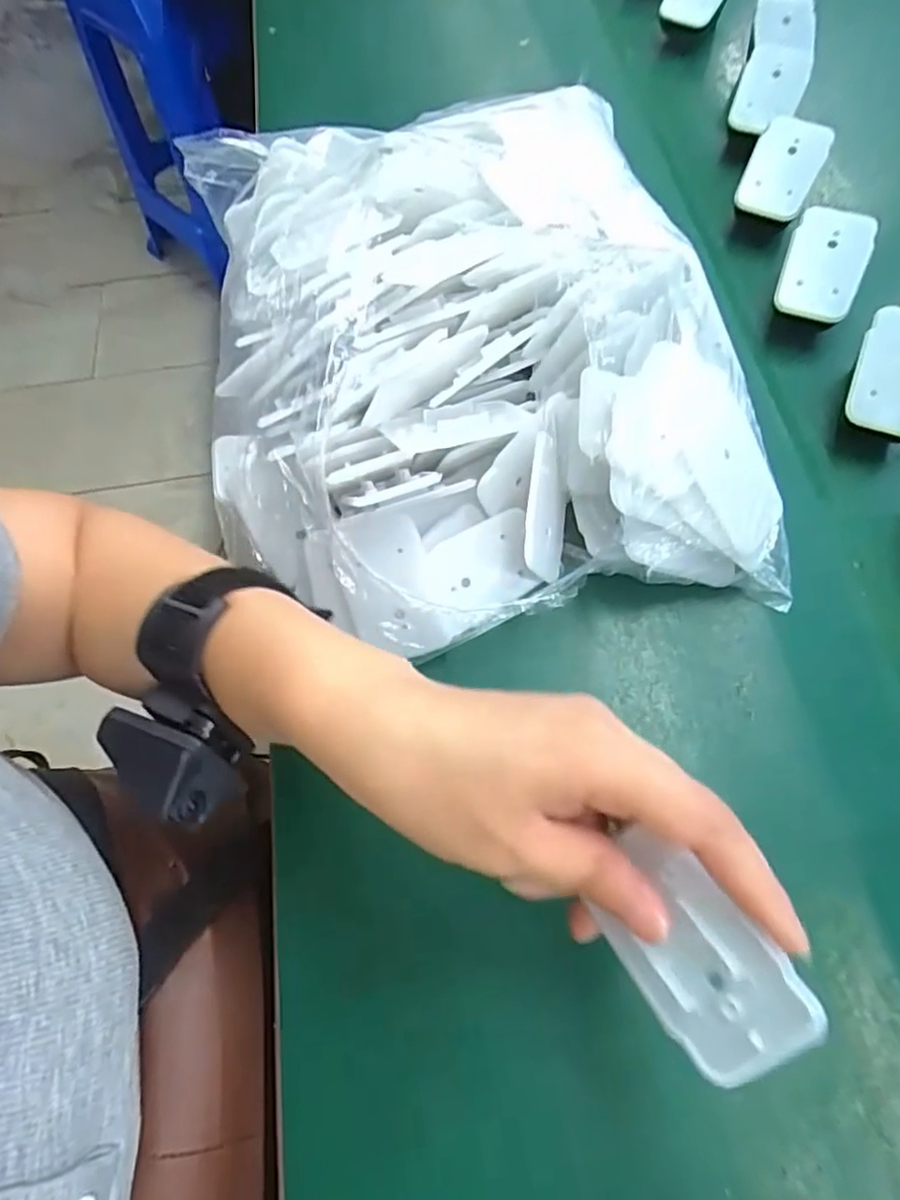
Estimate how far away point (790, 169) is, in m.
0.408
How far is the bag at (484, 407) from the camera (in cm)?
33.4
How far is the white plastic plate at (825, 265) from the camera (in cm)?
37.8
